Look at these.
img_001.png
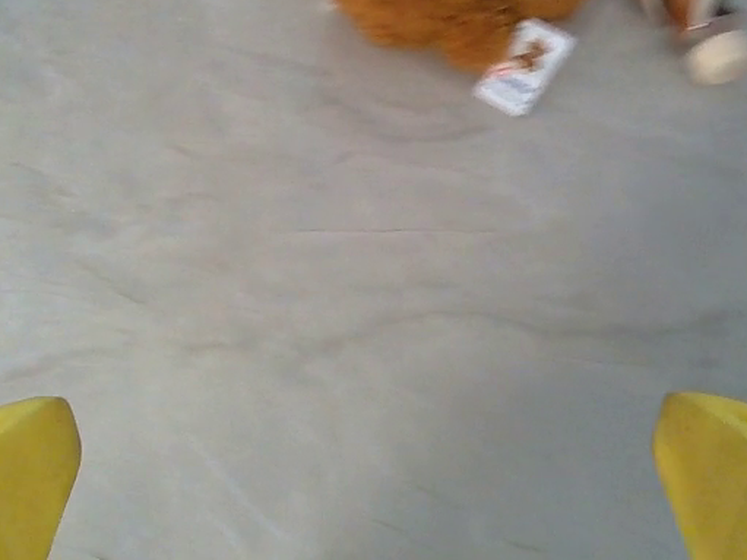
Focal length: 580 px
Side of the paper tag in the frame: right.
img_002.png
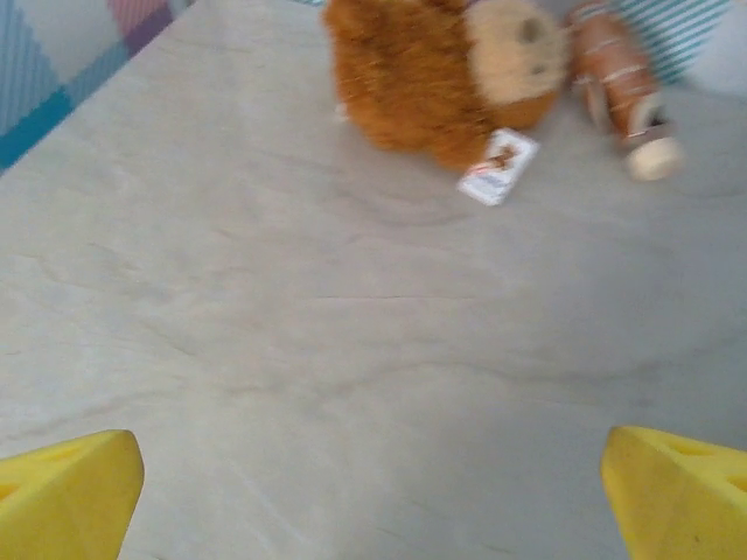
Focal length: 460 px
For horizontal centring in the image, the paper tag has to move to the left.
